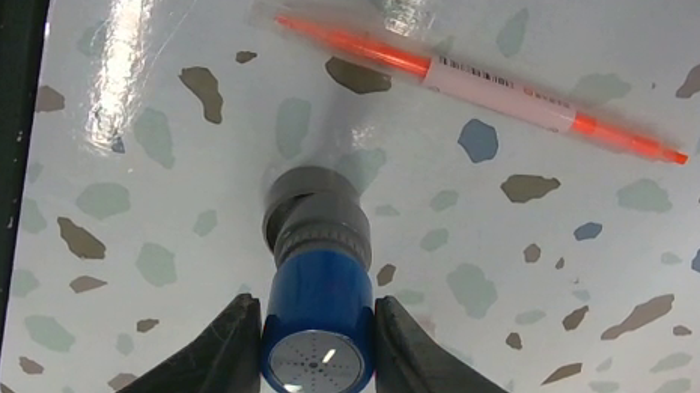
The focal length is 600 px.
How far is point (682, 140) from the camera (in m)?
0.19
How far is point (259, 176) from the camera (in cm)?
19.8
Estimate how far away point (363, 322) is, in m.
0.13
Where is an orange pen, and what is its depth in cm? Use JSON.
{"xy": [470, 85], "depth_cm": 17.2}
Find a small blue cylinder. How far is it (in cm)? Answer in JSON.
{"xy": [319, 288], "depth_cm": 13.4}
